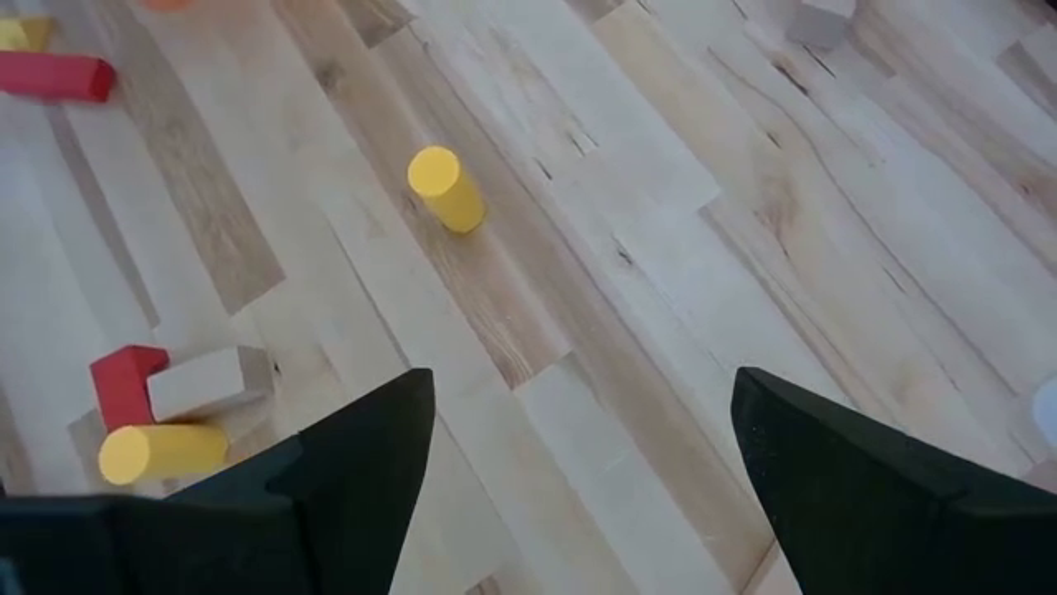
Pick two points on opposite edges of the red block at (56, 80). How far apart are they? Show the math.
Physical size ~ 3.3 cm
Opposite edges: (55, 100), (58, 55)
Size in pixels = sqrt((58 - 55)**2 + (100 - 55)**2) = 45 px
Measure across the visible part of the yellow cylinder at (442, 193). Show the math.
Physical size ~ 2.9 cm
Opposite edges: (427, 206), (468, 173)
Size in pixels = sqrt((468 - 427)**2 + (206 - 173)**2) = 53 px
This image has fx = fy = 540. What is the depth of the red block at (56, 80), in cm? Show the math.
Depth = focal length * physical size / size in pixels = 540 * 3.3 / 45 = 39.6 cm
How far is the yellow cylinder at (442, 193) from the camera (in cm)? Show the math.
Depth = focal length * physical size / size in pixels = 540 * 2.9 / 53 = 29.5 cm
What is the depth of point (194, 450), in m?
0.308
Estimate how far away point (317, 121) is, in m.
0.378
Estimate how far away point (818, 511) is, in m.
0.079
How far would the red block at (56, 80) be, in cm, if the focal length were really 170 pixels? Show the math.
Depth = focal length * physical size / size in pixels = 170 * 3.3 / 45 = 12.5 cm
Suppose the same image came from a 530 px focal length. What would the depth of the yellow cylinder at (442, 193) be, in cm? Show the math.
Depth = focal length * physical size / size in pixels = 530 * 2.9 / 53 = 29.0 cm
